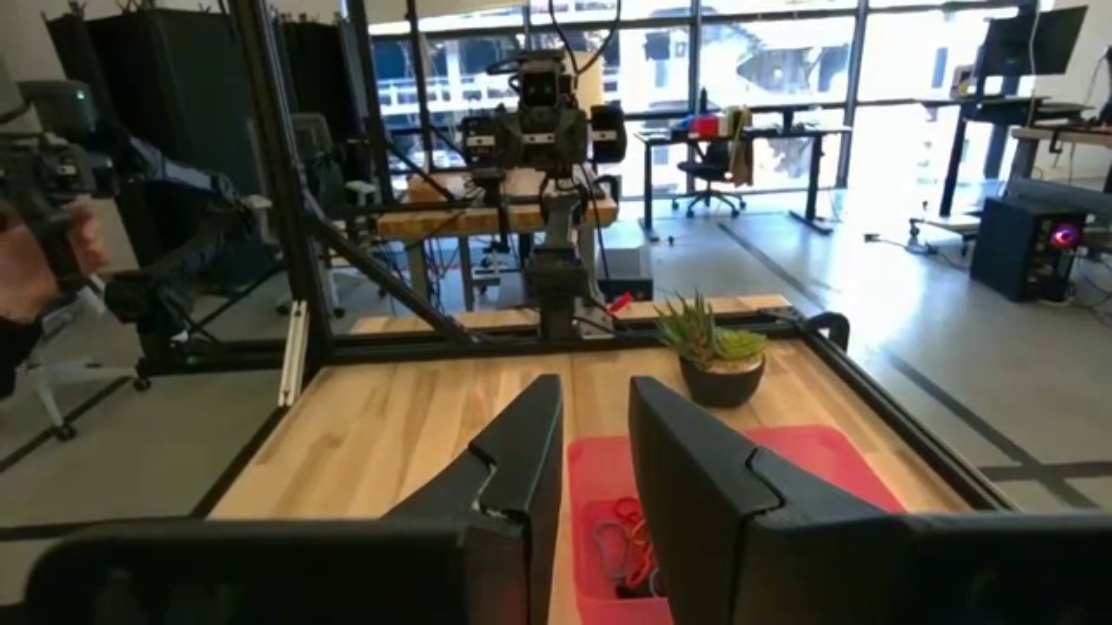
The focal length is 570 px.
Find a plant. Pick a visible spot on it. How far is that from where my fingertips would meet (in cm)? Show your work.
Where the fingertips would meet: pixel (608, 404), depth ~ 10.9 cm
Plant: pixel (708, 344), depth ~ 67.3 cm
Forward = object depth - fingertip depth = 67.3 - 10.9 = 56.4 cm
Right of the fingertips ~ 17.3 cm
Down from the fingertips ~ 2.5 cm
Straight-line distance = sqrt(forward**2 + right**2 + down**2) = sqrt(56.4**2 + 17.3**2 + 2.5**2) = 59.0 cm
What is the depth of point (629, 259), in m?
2.465
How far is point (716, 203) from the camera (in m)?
5.011
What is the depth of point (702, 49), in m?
4.387
